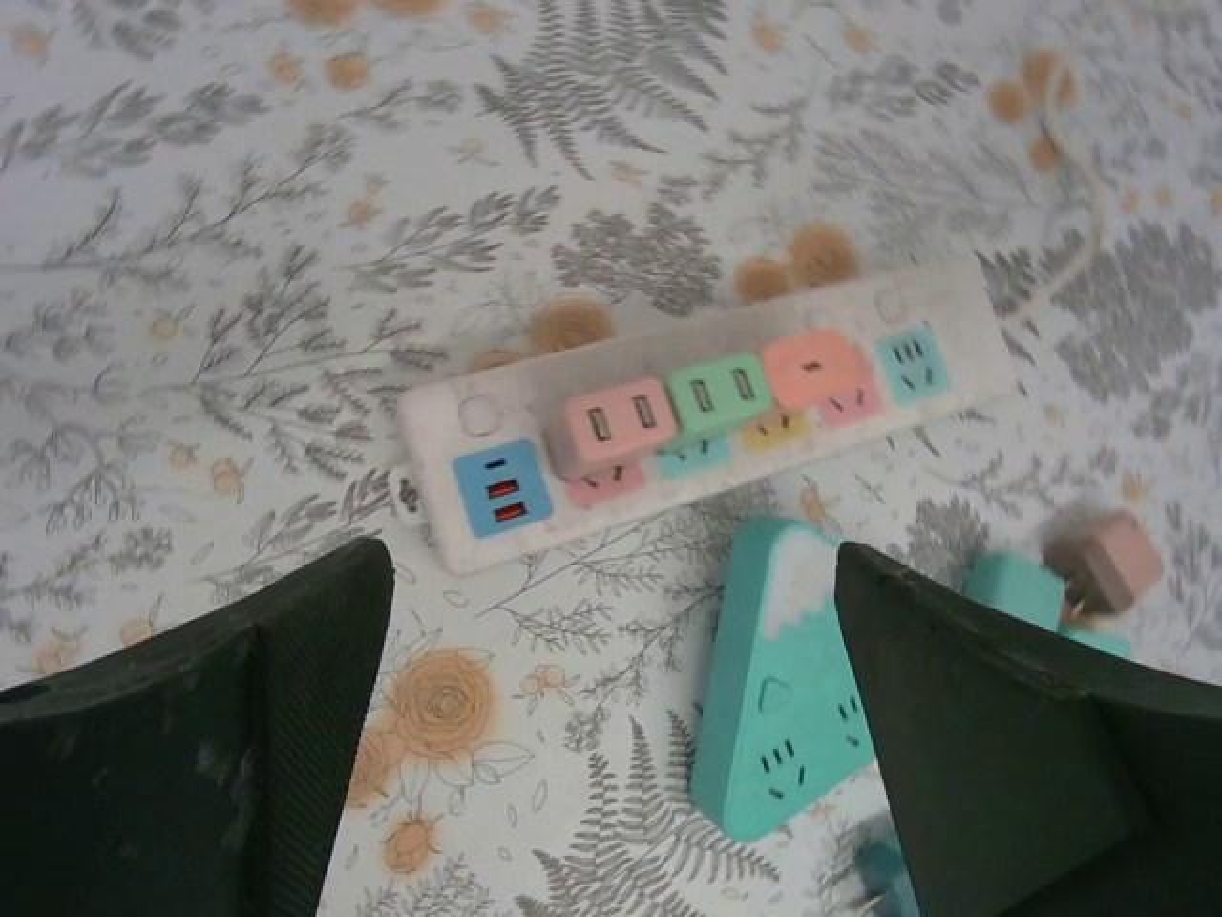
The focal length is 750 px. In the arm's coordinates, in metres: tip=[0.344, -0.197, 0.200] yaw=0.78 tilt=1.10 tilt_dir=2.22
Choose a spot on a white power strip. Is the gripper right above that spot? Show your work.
White power strip: at (503, 491)
Going straight down, the gripper lands at: (507, 591)
Offset right in the image ≈ -0.007 m
Offset up in the image ≈ 0.039 m
Image right, in the arm's axes = (cos(yaw), sin(yaw)) = (cos(0.78), sin(0.78)) = (0.711, 0.703)
Image up, in the arm's axes = (-sin(yaw), cos(yaw)) = (-0.703, 0.711)
Move = offset right × image right + offset up × image up = -0.007 × (0.711, 0.703) + 0.039 × (-0.703, 0.711) = (-0.032, 0.023) m
New position = tip + move = (0.344, -0.197) + (-0.032, 0.023) = (0.312, -0.174) m
Distance to move = √((-0.032)² + 0.023²) = 0.039 m
Lined up (within 0.02 m)? 0.039 ≥ 0.02, so no
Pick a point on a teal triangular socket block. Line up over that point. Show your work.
Teal triangular socket block: at (783, 686)
Going straight down, the gripper lands at: (507, 591)
Offset right in the image ≈ 0.113 m
Offset up in the image ≈ -0.038 m
Image right, in the arm's axes = (cos(yaw), sin(yaw)) = (cos(0.78), sin(0.78)) = (0.711, 0.703)
Image up, in the arm's axes = (-sin(yaw), cos(yaw)) = (-0.703, 0.711)
Move = offset right × image right + offset up × image up = 0.113 × (0.711, 0.703) + (-0.038) × (-0.703, 0.711) = (0.107, 0.052) m
New position = tip + move = (0.344, -0.197) + (0.107, 0.052) = (0.451, -0.145) m
Distance to move = √(0.107² + 0.052²) = 0.119 m
Lined up before the move (within 0.02 m)? 0.119 ≥ 0.02, so no
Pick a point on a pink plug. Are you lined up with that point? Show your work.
Pink plug: at (611, 425)
Going straight down, the gripper lands at: (507, 591)
Offset right in the image ≈ 0.028 m
Offset up in the image ≈ 0.057 m
Image right, in the arm's axes = (cos(yaw), sin(yaw)) = (cos(0.78), sin(0.78)) = (0.711, 0.703)
Image up, in the arm's axes = (-sin(yaw), cos(yaw)) = (-0.703, 0.711)
Move = offset right × image right + offset up × image up = 0.028 × (0.711, 0.703) + 0.057 × (-0.703, 0.711) = (-0.020, 0.060) m
New position = tip + move = (0.344, -0.197) + (-0.020, 0.060) = (0.324, -0.137) m
Distance to move = √((-0.020)² + 0.060²) = 0.063 m
Lined up (within 0.02 m)? 0.063 ≥ 0.02, so no
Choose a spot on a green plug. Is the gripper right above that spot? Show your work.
Green plug: at (715, 396)
Going straight down, the gripper lands at: (507, 591)
Offset right in the image ≈ 0.068 m
Offset up in the image ≈ 0.072 m
Image right, in the arm's axes = (cos(yaw), sin(yaw)) = (cos(0.78), sin(0.78)) = (0.711, 0.703)
Image up, in the arm's axes = (-sin(yaw), cos(yaw)) = (-0.703, 0.711)
Move = offset right × image right + offset up × image up = 0.068 × (0.711, 0.703) + 0.072 × (-0.703, 0.711) = (-0.002, 0.099) m
New position = tip + move = (0.344, -0.197) + (-0.002, 0.099) = (0.342, -0.098) m
Distance to move = √((-0.002)² + 0.099²) = 0.099 m
Lined up (within 0.02 m)? 0.099 ≥ 0.02, so no
